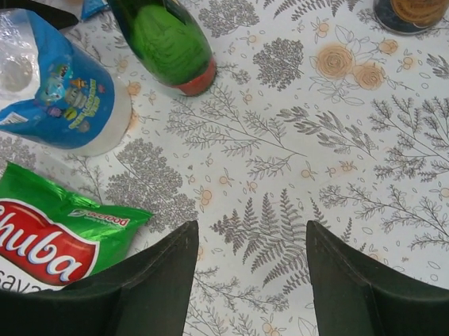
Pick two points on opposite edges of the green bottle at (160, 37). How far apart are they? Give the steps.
Physical span ≈ 6.1 cm
Endpoints: (136, 54), (192, 17)
Span in the image = √((192 - 136)² + (54 - 17)²) = 67 px
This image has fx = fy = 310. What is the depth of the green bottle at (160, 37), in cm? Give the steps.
Distance = focal length × physical span / span in the image = 310 × 6.1 / 67 = 28.2 cm
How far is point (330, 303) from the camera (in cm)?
10.2
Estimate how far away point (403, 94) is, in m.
0.318
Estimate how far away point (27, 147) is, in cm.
39.5
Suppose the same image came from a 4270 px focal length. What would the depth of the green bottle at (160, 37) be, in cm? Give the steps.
Distance = focal length × physical span / span in the image = 4270 × 6.1 / 67 = 388.8 cm
